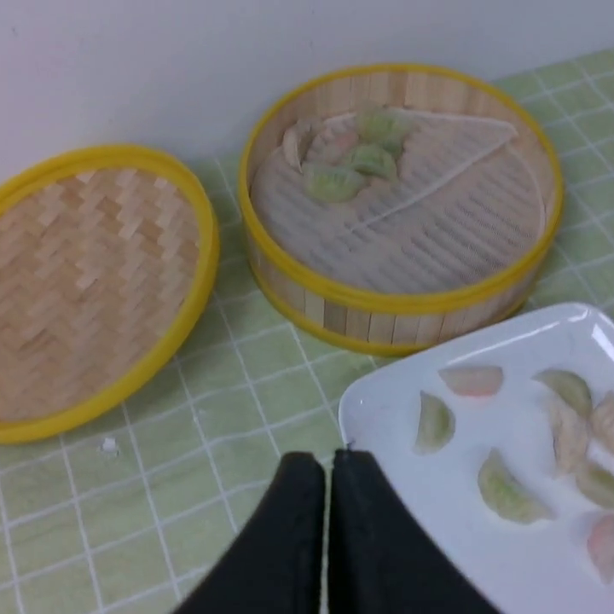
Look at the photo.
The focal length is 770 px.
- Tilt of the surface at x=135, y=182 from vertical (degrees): 64 deg
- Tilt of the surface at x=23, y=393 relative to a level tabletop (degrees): 18 deg
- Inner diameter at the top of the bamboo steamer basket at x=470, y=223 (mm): 252 millimeters
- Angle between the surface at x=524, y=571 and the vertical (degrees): 90 deg
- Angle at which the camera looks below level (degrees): 55 deg
